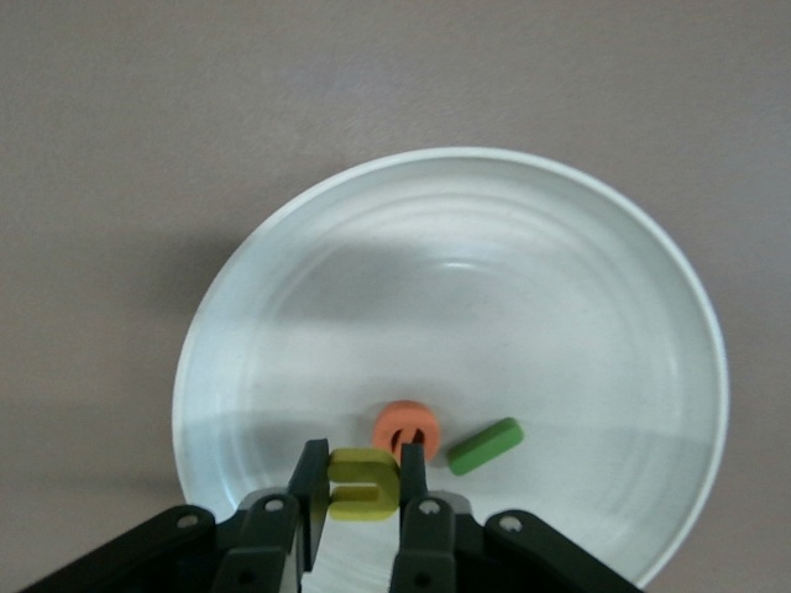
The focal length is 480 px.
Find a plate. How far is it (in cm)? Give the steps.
Pixel: (487, 284)
Endpoints: (199, 309), (727, 391)
Size in the image = sqrt((727 - 199)**2 + (391 - 309)**2) = 534 px
Real size ~ 18.7 cm
Depth = focal length * real size / size in the image = 480 * 18.7 / 534 = 16.8 cm
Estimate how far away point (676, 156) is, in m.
0.179
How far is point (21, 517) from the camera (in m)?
0.198
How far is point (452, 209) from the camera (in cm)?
17.3
